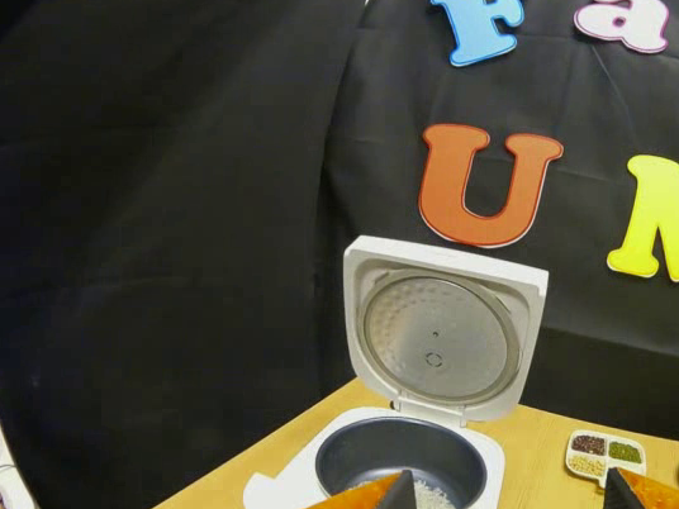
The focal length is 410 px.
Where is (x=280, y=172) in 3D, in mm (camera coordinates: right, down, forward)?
(-144, -203, 897)

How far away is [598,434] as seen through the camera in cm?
54.2

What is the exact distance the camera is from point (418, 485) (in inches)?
17.07

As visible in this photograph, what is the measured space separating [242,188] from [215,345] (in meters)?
0.373

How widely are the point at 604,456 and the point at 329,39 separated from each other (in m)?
1.159

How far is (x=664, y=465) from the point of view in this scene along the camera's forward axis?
1.390ft

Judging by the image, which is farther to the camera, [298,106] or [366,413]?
[298,106]

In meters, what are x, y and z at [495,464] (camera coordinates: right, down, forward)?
(0.154, 0.266, 0.369)

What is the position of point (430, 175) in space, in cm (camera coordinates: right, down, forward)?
(19.0, -20.0, 86.9)

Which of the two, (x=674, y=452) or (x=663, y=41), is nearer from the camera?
(x=674, y=452)

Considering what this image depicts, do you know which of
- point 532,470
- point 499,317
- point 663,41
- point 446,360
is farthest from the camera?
point 663,41

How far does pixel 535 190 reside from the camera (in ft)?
2.437

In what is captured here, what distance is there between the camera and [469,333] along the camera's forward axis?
40.6 centimetres

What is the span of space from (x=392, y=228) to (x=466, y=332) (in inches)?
21.07

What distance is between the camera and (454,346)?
0.422m

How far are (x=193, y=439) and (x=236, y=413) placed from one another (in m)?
0.139

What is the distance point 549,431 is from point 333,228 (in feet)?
2.304

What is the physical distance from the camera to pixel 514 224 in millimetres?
769

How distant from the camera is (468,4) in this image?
0.804 m

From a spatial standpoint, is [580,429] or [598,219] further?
[598,219]

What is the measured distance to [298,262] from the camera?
0.964 m

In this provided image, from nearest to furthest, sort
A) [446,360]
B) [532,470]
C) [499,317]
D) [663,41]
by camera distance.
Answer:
[499,317] → [446,360] → [532,470] → [663,41]

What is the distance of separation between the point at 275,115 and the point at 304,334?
0.580m
